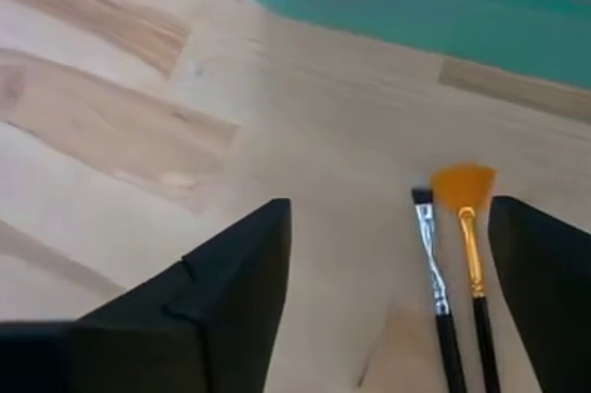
[request] Which side of the paintbrush at column 463, row 182 would you tap to send it toward the middle of the picture, left or right?
[reply] Right
[request] If you cut the photo in half but wanted to keep the paintbrush at column 463, row 182, which half would you keep, right or left?
[reply] Right
[request] If you had to point to where the silver ferrule at column 423, row 209 isn't, would you point left or right of centre?
[reply] Left
